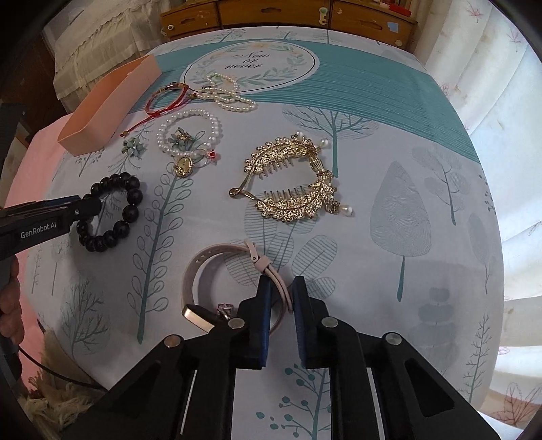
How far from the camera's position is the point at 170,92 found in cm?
21.1

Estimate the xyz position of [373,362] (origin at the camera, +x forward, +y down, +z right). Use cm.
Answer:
(6.4, 5.1, 3.7)

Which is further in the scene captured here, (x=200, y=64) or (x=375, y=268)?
(x=200, y=64)

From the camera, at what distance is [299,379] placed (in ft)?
0.366

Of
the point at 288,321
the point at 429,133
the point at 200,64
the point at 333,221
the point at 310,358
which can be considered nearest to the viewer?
the point at 310,358

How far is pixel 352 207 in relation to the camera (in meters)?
0.149

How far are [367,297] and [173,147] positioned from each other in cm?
20.7

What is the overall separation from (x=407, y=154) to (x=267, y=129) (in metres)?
0.138

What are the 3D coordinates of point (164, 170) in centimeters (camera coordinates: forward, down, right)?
(16.6, -5.8, -10.7)

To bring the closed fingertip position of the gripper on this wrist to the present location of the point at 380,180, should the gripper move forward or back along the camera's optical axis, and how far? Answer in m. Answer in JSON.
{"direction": "forward", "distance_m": 0.027}

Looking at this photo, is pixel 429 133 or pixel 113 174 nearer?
pixel 113 174

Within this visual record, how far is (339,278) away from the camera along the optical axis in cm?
13.3

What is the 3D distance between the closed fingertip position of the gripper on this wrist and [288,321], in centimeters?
2.1

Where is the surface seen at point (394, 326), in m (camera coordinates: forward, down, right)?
(0.120, 0.066, 0.081)

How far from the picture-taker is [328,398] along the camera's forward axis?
0.106 meters

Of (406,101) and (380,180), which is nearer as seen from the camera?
(380,180)

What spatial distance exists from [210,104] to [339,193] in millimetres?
173

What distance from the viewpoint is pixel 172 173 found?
163 mm

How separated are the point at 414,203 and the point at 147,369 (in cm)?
20.1

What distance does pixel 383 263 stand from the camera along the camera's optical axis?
0.135 meters

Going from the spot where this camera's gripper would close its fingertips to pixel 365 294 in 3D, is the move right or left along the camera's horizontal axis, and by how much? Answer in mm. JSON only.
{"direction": "right", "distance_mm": 57}

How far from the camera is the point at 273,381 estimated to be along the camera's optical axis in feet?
0.366

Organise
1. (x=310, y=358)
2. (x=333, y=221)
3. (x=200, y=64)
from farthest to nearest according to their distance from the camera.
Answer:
(x=200, y=64) → (x=333, y=221) → (x=310, y=358)

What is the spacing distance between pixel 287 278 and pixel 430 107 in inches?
11.92

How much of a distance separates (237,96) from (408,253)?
0.221 metres

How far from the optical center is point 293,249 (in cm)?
14.0

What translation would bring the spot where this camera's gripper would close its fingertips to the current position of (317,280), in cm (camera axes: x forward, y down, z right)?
(0.4, -0.5, 2.4)
